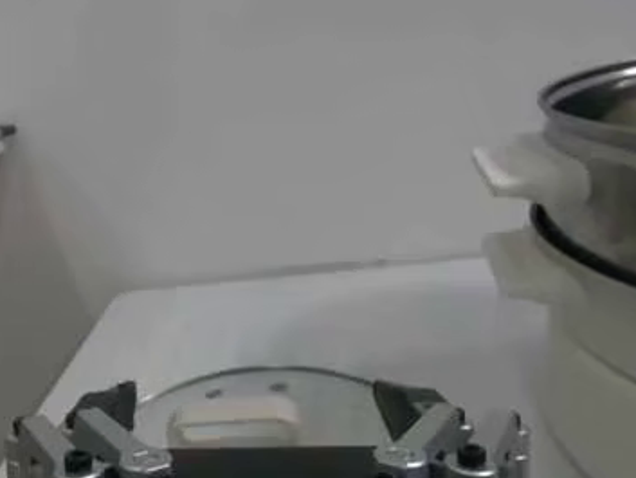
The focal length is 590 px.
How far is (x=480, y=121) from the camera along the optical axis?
0.652m

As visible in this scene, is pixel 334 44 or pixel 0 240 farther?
pixel 0 240

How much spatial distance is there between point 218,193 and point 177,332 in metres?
0.170

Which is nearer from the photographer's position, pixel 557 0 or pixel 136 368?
pixel 136 368

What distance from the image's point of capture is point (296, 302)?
63.5cm

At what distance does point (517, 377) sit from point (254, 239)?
1.077ft

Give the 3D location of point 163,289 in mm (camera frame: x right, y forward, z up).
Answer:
(-188, 697, -61)

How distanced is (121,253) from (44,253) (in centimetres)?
10.0

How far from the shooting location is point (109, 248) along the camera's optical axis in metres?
0.693

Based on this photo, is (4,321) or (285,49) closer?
(285,49)

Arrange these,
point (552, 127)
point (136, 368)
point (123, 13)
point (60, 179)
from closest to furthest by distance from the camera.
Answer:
point (552, 127) < point (136, 368) < point (123, 13) < point (60, 179)

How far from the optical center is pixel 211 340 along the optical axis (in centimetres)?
57.4

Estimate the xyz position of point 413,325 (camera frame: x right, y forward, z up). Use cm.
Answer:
(8.6, 56.9, -8.1)

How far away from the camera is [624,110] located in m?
0.435

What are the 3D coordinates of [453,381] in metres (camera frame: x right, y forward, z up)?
(0.103, 0.483, -0.112)

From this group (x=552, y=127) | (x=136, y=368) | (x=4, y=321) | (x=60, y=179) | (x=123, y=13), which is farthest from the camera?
(x=4, y=321)

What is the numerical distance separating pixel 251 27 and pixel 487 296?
0.360 meters

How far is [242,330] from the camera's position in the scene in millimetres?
585

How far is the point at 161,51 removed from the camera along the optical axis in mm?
619

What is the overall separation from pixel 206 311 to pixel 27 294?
10.30 inches

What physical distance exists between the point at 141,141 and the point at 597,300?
19.51 inches

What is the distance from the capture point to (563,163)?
0.317m

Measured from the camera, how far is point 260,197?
67.6 centimetres
